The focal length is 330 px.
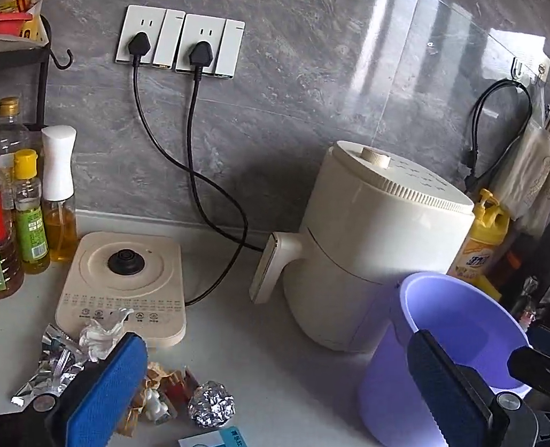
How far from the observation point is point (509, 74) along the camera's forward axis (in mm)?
510

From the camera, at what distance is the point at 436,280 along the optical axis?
0.364 meters

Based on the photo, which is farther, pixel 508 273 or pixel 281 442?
pixel 508 273

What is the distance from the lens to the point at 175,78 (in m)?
0.425

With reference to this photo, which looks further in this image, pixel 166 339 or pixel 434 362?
pixel 166 339

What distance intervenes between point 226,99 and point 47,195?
11.65 inches

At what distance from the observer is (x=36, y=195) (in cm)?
36.1

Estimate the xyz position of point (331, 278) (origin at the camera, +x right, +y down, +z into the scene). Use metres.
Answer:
(0.069, 0.067, 0.396)

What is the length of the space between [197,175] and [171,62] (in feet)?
0.569

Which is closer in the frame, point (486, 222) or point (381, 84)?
point (381, 84)

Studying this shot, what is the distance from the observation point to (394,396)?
28.6 centimetres

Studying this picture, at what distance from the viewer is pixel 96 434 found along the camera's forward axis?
2.67 inches

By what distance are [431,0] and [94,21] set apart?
1.744 ft

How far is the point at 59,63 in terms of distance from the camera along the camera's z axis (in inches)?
13.30

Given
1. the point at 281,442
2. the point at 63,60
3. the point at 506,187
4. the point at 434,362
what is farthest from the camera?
the point at 506,187

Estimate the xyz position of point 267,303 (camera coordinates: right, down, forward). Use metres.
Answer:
(-0.011, 0.122, 0.490)

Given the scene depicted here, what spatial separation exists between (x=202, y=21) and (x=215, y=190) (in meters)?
0.266

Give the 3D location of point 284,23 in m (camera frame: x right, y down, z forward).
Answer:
(0.014, -0.291, 0.415)

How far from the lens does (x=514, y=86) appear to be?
515 mm

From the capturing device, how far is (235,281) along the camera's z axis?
51.5 cm

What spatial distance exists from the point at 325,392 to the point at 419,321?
151mm

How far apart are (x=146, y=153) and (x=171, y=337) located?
0.911 ft

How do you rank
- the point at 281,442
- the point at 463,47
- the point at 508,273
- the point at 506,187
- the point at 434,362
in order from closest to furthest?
the point at 434,362 → the point at 281,442 → the point at 463,47 → the point at 506,187 → the point at 508,273
